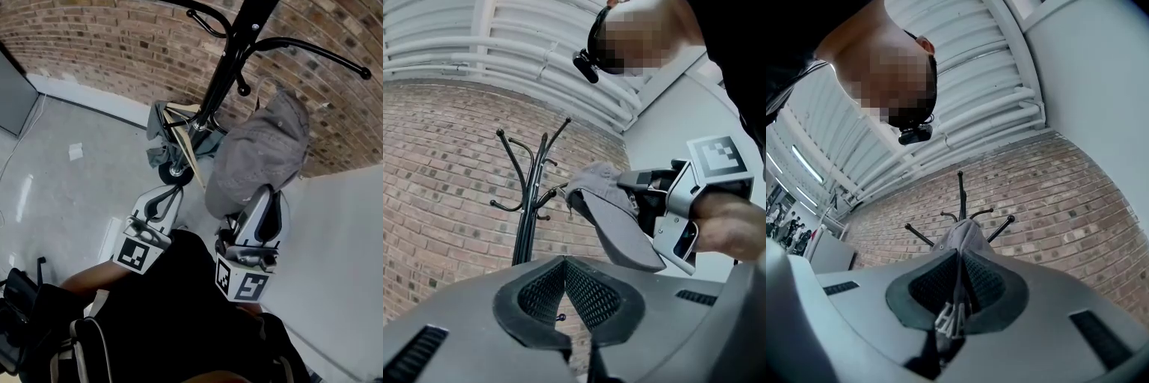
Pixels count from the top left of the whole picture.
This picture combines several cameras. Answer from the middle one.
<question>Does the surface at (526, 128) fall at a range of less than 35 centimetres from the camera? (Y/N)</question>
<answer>N</answer>
